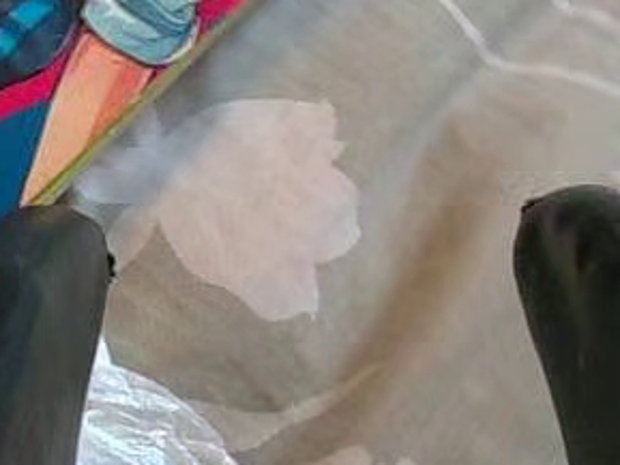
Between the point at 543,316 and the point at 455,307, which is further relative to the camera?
the point at 455,307

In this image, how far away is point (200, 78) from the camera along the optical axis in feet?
0.456

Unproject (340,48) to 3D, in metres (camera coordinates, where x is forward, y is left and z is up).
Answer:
(0.152, -0.005, 0.031)

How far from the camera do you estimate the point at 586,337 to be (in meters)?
0.082

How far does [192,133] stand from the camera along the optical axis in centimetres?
13.8

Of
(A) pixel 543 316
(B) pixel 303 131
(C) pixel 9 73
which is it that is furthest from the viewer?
(B) pixel 303 131

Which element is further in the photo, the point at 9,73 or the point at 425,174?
the point at 425,174

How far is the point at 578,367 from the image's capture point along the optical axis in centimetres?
8.3

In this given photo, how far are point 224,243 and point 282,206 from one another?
12 mm

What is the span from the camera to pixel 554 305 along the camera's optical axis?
89mm

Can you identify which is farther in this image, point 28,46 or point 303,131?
point 303,131

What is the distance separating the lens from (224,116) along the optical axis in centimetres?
14.1

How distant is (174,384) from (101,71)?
1.88 inches

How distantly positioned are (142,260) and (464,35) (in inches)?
2.88

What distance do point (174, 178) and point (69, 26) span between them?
0.027 m

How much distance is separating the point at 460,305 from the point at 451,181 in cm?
2.2

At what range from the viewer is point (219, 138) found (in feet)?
0.461

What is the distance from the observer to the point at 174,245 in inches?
5.32

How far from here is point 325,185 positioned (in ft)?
0.479

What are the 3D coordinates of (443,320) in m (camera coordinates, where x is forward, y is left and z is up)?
(0.146, -0.022, -0.015)

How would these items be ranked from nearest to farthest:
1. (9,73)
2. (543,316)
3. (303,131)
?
(543,316) < (9,73) < (303,131)

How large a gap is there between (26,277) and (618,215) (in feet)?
0.185

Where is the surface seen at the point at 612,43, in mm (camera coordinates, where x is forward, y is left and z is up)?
(170, -58, 36)
